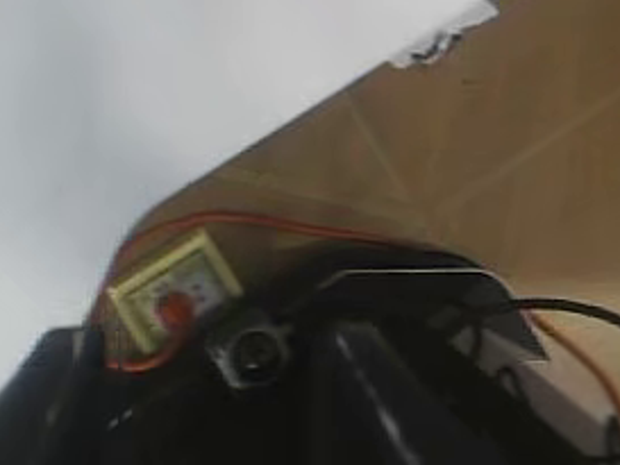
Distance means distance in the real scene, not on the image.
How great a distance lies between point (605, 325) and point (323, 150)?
386 mm

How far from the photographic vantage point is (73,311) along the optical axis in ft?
1.291

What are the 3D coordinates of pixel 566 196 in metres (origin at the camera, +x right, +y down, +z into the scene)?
(0.292, -0.044, 1.327)

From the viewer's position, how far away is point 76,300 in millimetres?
394

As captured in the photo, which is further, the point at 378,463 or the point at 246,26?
the point at 246,26

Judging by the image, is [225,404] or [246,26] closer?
[246,26]

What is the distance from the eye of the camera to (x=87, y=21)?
39.4cm

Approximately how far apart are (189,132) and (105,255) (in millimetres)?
54

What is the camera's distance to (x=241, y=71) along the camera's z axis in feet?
1.350

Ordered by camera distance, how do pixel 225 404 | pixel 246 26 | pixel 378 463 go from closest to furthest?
pixel 378 463, pixel 246 26, pixel 225 404

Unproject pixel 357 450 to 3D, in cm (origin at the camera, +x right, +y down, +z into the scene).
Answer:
(0.4, 1.8, 9.9)

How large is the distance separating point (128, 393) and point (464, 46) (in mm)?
542

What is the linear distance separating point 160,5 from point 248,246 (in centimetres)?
79.2

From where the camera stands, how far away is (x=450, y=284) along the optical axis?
3.787 ft

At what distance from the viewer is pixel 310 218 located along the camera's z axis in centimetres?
120.8

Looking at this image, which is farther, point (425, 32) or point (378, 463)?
point (425, 32)

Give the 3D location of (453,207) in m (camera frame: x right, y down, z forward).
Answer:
(0.158, -0.029, 1.271)

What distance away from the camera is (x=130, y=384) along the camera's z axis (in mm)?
1077

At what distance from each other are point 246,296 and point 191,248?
0.078m

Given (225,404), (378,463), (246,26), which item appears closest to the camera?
(378,463)

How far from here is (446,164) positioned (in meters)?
1.265

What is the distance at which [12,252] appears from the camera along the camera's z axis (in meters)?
0.386

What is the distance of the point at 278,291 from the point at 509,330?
0.231 m
